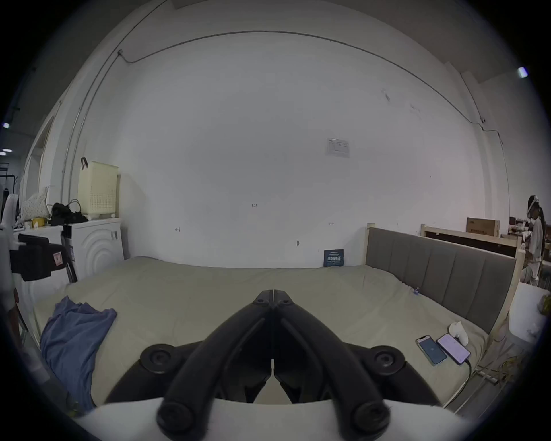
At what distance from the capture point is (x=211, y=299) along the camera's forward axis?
67.7 centimetres

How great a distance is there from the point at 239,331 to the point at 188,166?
1.388 m

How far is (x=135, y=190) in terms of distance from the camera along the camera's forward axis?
3.741ft

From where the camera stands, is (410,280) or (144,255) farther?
(144,255)

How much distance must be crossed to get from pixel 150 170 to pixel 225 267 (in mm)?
1094

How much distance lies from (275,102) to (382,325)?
64.38 inches

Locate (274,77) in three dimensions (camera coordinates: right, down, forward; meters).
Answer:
(-0.010, -1.338, 1.137)

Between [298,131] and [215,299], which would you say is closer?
[215,299]

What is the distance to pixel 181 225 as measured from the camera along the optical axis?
1.187 m

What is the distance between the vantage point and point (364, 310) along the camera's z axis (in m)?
0.569

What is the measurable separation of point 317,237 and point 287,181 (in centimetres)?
49.2

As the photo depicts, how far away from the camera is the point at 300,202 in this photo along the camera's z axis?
4.040 feet

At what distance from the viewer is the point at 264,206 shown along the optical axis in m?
1.217

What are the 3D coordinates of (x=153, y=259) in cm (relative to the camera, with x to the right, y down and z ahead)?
(-103.0, 33.0, 110.1)

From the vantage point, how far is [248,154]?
1.188m

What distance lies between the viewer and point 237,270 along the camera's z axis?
1.102m

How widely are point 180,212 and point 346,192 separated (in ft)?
4.483

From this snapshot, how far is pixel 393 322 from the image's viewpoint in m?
0.447

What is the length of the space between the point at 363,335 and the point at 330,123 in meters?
1.483

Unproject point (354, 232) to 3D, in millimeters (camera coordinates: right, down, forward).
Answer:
(662, 102, 1269)

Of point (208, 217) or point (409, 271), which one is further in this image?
point (208, 217)
